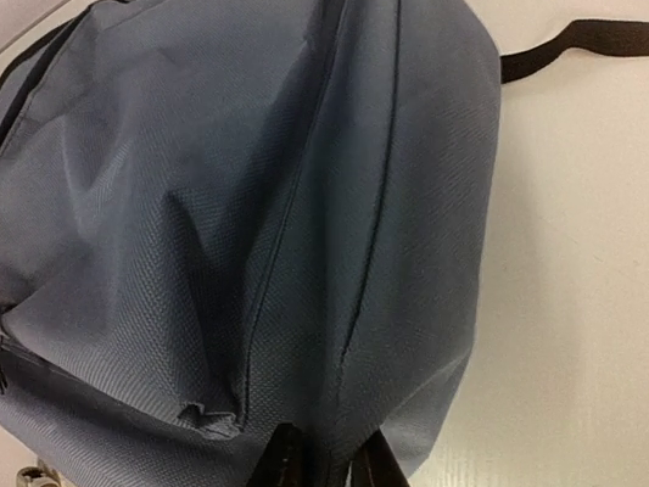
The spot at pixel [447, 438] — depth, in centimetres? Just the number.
18.8
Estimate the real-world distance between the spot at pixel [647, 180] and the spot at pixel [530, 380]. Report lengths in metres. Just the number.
0.121
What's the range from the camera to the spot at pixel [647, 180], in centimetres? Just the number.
17.4
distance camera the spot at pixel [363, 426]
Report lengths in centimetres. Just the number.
8.6
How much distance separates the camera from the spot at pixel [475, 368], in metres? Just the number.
0.191
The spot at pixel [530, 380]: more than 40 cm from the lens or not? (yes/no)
No
